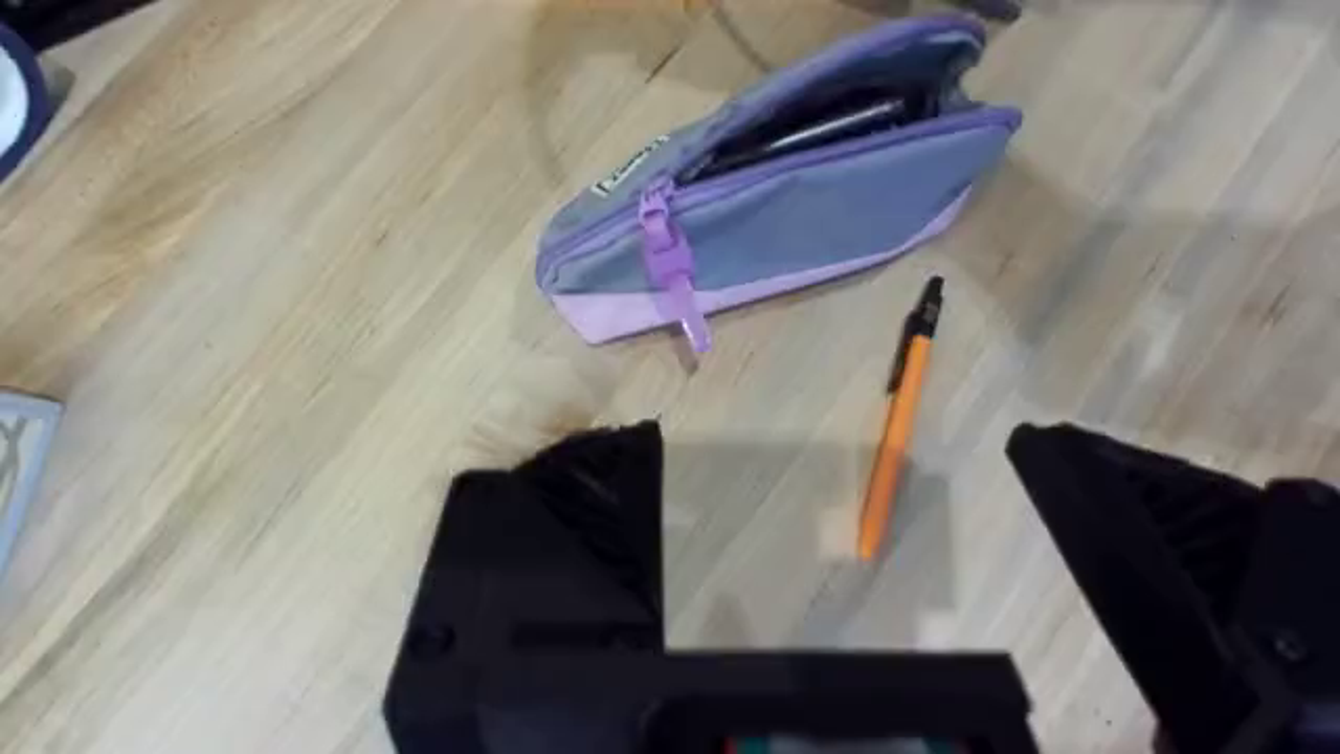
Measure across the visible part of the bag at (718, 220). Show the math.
True span ~ 22.0 cm
Edges: (553, 302), (968, 99)
Span in the image = sqrt((968 - 553)**2 + (302 - 99)**2) = 462 px
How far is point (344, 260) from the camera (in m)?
0.395
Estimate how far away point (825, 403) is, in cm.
38.5
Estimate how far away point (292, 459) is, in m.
0.378
